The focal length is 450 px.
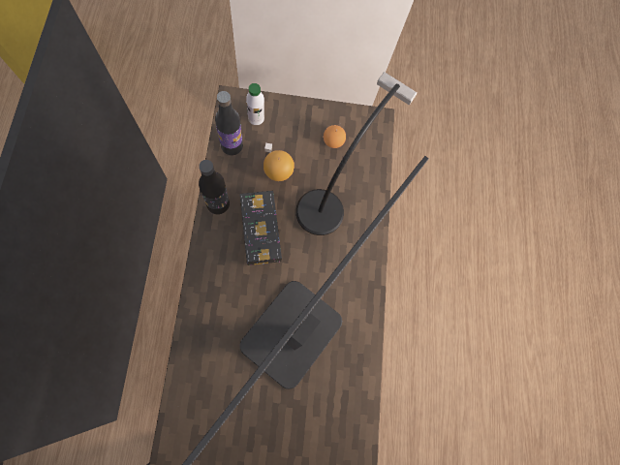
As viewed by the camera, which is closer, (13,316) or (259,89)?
(13,316)

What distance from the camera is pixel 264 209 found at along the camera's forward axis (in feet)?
3.719

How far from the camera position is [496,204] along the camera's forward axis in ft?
6.960

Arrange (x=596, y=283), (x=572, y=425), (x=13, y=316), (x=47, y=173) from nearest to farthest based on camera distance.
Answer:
1. (x=13, y=316)
2. (x=47, y=173)
3. (x=572, y=425)
4. (x=596, y=283)

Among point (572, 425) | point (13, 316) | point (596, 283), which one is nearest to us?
point (13, 316)

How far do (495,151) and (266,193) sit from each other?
4.939ft

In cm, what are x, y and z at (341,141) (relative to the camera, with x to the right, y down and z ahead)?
(8.5, -24.5, 120.5)

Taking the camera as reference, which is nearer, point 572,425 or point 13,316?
point 13,316

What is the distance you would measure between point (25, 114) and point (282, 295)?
68.0 cm

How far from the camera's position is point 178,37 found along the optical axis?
2.235m

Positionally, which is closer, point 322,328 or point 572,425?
point 322,328

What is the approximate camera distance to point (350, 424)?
1043 mm

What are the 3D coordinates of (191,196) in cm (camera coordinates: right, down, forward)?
(-53.3, -16.3, 200.3)

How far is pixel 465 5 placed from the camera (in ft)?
8.048

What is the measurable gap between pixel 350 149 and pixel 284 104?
392mm

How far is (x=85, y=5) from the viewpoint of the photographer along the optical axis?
224.2 cm

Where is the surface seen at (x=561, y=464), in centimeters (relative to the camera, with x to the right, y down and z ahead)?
(102.2, 94.4, 181.2)

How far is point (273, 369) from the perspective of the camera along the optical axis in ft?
3.457

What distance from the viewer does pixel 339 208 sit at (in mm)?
1175

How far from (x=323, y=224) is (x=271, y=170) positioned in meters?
0.192

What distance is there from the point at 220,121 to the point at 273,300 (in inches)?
17.82

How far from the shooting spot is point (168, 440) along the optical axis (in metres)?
1.000

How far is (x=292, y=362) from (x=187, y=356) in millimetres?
248
